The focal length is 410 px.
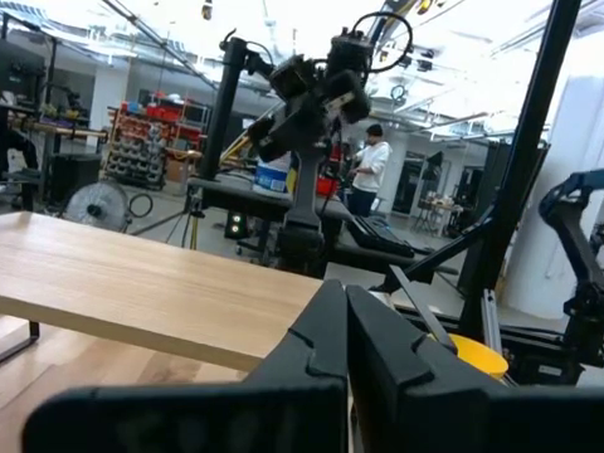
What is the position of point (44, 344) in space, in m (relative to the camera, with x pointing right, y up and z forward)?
(-0.267, -0.122, 0.424)

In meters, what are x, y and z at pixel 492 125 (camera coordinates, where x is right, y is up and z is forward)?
(1.810, 0.961, 3.815)

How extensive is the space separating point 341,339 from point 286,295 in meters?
0.320

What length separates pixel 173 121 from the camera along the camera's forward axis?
3.558 meters

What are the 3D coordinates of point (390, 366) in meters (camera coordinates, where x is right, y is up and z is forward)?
(0.014, -0.023, 0.065)

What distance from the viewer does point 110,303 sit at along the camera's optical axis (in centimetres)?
28.0

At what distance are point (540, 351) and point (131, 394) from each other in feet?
3.130

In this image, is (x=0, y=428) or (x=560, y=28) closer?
(x=0, y=428)

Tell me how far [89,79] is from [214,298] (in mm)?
4260

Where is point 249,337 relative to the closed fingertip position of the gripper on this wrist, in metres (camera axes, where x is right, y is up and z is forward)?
(-0.048, -0.055, 0.166)

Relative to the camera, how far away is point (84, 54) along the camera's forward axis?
384.0cm

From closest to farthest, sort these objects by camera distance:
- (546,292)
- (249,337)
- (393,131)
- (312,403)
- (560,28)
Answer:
(312,403), (249,337), (560,28), (546,292), (393,131)

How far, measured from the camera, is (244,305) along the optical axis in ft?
1.117

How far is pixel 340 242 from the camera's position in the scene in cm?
80.0

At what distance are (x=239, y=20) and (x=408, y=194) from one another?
7.394 ft

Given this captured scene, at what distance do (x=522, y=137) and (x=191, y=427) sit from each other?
780 millimetres

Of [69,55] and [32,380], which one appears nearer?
[32,380]

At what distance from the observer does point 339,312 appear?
8.5 cm

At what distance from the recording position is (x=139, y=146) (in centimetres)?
341.0

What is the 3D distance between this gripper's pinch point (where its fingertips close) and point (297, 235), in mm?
609

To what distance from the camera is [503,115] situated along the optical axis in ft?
12.359

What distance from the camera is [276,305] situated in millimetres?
355

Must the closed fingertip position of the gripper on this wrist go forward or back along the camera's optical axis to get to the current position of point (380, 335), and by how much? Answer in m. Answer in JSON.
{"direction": "back", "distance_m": 0.034}

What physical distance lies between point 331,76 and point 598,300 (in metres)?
0.694

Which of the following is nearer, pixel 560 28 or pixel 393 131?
pixel 560 28

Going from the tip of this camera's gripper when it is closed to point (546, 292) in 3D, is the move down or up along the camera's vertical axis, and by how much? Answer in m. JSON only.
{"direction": "down", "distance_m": 0.461}

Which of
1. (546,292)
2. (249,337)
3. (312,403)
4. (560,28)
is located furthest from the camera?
(546,292)
